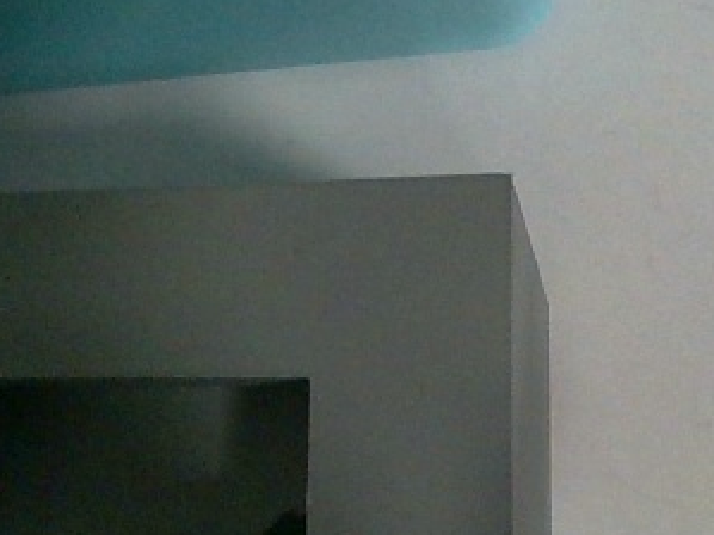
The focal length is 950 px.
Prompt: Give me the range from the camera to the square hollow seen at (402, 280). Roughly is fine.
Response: 9 cm

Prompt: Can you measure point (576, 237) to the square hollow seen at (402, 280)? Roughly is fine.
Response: 9 cm

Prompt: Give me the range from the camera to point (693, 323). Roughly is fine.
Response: 16 cm

